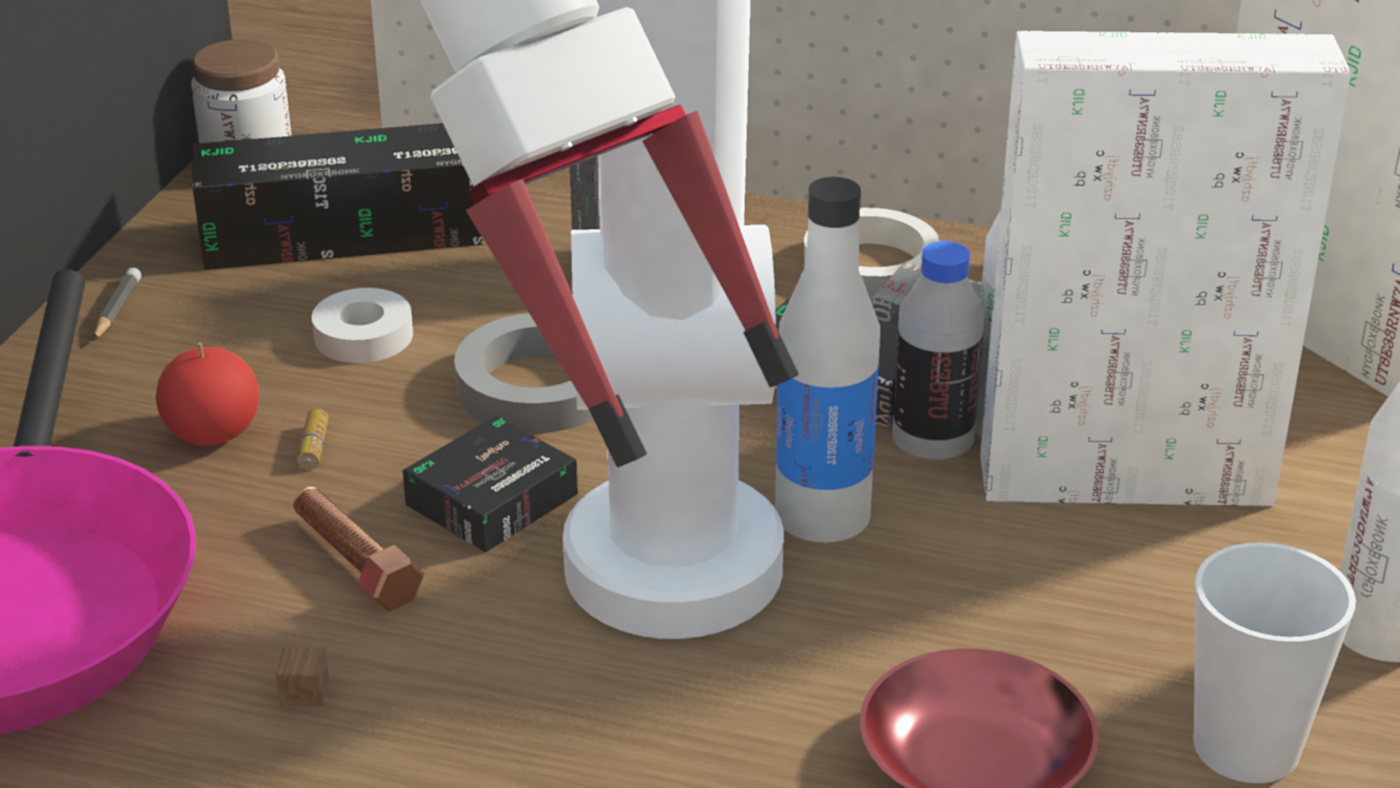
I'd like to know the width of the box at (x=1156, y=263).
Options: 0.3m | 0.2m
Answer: 0.2m
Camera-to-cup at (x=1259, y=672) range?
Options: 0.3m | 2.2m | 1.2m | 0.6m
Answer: 1.2m
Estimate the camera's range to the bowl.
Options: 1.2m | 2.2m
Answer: 1.2m
